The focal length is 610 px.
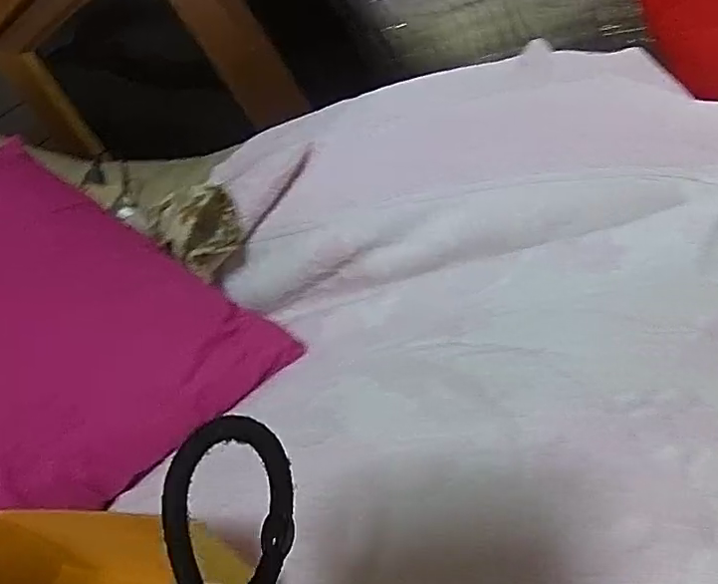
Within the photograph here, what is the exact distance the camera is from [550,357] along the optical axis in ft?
1.005

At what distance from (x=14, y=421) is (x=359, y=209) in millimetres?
308

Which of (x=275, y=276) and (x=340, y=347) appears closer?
(x=340, y=347)

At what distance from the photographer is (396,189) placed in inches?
19.35

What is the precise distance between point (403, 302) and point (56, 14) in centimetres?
71.3

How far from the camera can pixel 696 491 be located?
20.2 cm

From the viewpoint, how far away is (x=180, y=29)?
2.503ft

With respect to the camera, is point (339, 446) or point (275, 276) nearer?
point (339, 446)

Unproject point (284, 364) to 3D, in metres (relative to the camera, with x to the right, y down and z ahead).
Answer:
(-0.053, 0.052, 0.436)

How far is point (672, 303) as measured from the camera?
299mm

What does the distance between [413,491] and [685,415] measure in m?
0.129

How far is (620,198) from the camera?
403 mm

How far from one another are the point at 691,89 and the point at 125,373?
605 millimetres

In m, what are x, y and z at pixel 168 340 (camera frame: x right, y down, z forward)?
(-0.131, 0.031, 0.409)

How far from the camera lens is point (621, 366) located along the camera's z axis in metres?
0.276

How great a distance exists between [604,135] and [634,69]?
101mm

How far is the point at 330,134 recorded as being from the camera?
0.559 meters

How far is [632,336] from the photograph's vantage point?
0.291m

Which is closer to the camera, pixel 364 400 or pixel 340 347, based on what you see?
pixel 364 400

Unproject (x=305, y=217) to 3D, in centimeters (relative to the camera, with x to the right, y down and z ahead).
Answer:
(-4.4, -6.4, 52.1)

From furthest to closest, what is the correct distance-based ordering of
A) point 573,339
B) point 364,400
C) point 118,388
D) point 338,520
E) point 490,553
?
point 118,388, point 364,400, point 573,339, point 338,520, point 490,553

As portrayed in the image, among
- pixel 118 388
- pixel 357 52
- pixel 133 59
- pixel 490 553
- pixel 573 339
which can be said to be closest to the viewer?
pixel 490 553

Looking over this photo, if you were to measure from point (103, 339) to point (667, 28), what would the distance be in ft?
2.117
